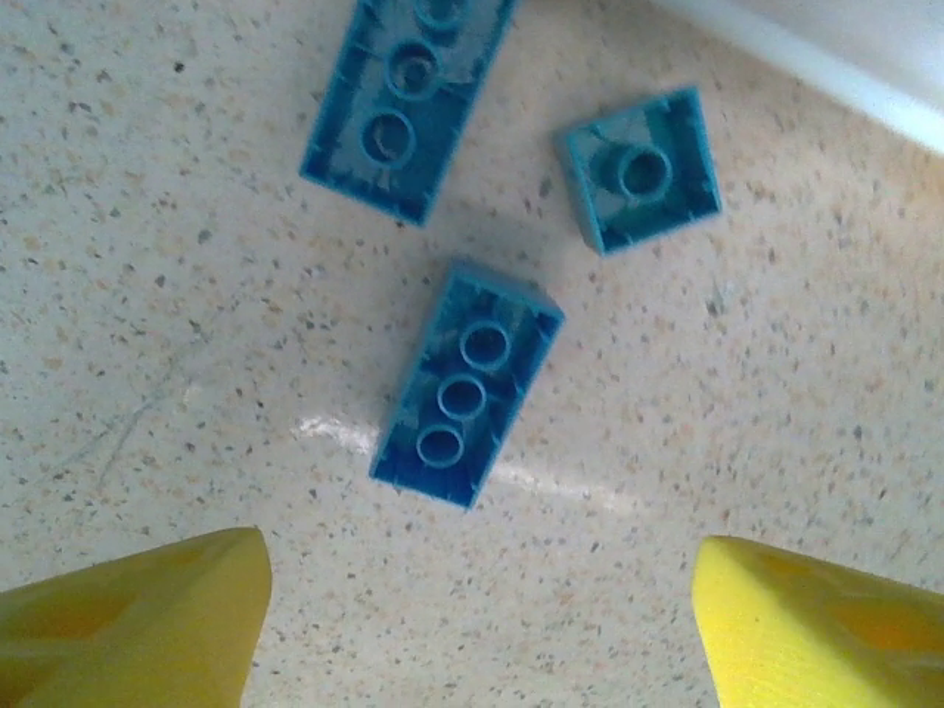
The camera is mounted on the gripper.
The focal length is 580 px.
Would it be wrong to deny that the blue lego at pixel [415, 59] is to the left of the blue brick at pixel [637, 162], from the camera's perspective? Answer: yes
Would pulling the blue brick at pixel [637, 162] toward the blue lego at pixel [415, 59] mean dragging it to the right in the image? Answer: no
